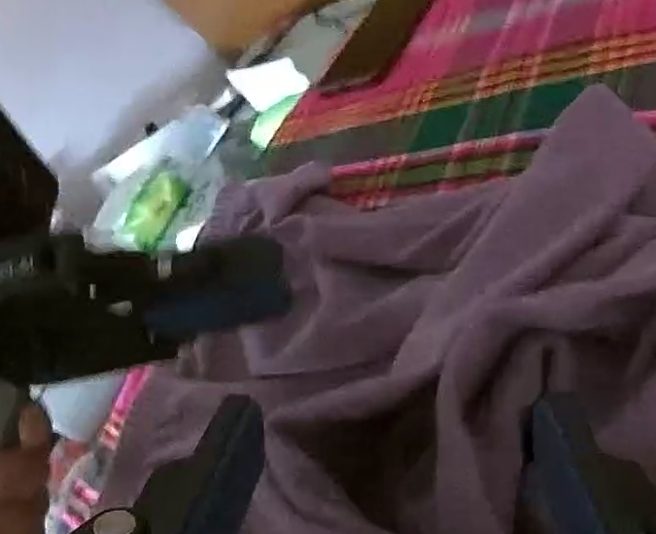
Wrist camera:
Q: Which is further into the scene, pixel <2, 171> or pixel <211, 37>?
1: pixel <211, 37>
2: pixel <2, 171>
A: 1
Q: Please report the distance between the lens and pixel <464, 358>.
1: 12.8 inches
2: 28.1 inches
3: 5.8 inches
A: 3
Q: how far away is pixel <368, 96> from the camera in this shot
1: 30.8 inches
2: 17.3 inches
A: 2
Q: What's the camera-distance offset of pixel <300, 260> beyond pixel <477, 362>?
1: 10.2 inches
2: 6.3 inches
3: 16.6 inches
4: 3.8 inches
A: 2
